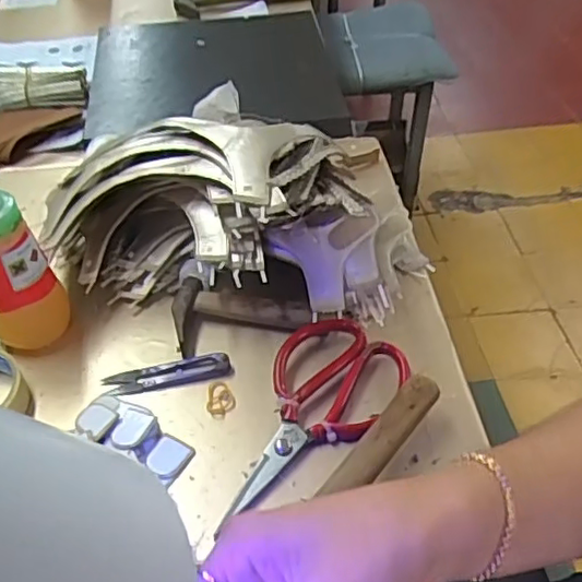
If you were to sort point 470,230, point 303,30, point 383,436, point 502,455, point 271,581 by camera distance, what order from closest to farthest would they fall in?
1. point 271,581
2. point 502,455
3. point 383,436
4. point 303,30
5. point 470,230

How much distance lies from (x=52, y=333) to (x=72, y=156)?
28.5 cm

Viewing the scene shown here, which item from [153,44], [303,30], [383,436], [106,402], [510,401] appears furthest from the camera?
[510,401]

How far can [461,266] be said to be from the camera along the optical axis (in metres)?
1.694

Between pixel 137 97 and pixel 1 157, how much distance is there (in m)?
0.173

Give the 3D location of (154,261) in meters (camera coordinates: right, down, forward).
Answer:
(-0.118, -0.025, 0.560)

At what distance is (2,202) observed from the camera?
459 mm

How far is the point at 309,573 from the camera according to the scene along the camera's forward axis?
0.225m

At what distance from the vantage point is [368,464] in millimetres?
412

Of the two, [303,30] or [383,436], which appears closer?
[383,436]

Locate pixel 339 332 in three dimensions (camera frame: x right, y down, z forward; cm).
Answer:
(3.8, 3.5, 53.5)

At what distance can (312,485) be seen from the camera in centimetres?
43.9

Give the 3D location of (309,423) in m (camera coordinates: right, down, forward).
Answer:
(0.013, 0.097, 0.474)

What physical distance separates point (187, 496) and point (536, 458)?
223 millimetres

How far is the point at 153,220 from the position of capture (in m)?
0.587

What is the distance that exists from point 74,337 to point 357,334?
0.234 metres

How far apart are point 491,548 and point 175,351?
1.014 ft

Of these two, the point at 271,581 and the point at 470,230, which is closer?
the point at 271,581

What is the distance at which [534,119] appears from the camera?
234.7 cm

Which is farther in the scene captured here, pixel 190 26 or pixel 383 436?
pixel 190 26

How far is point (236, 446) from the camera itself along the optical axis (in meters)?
0.462

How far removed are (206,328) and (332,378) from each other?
11.5 cm

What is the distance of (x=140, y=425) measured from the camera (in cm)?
45.4
